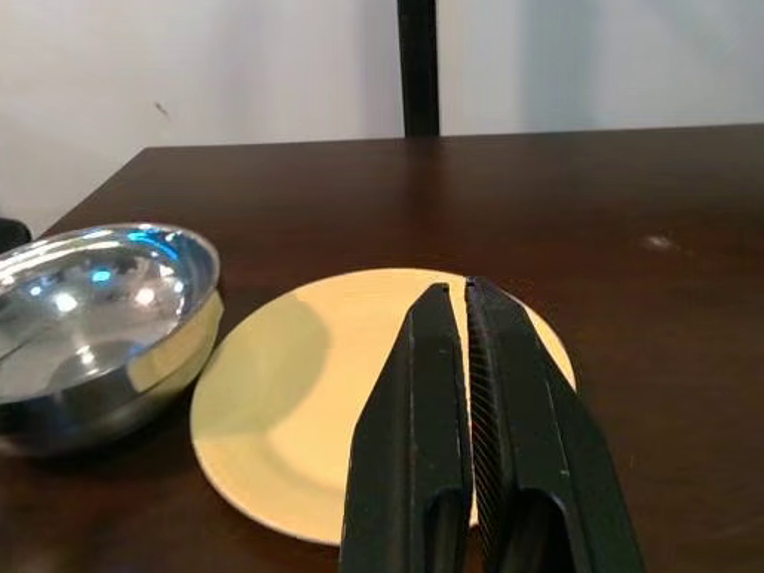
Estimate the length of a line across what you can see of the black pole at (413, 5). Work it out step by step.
Physical size: about 4.7 cm
Endpoints: (397, 6), (434, 5)
Size in the image = sqrt((434 - 397)^2 + (6 - 5)^2) = 37 px
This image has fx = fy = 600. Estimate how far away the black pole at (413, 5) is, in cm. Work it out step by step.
Depth = focal length * physical size / size in the image = 600 * 4.7 / 37 = 76.2 cm
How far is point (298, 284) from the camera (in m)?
0.435
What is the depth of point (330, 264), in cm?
45.9
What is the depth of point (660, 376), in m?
0.332
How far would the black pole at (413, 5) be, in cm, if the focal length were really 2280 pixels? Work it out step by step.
Depth = focal length * physical size / size in the image = 2280 * 4.7 / 37 = 289.6 cm
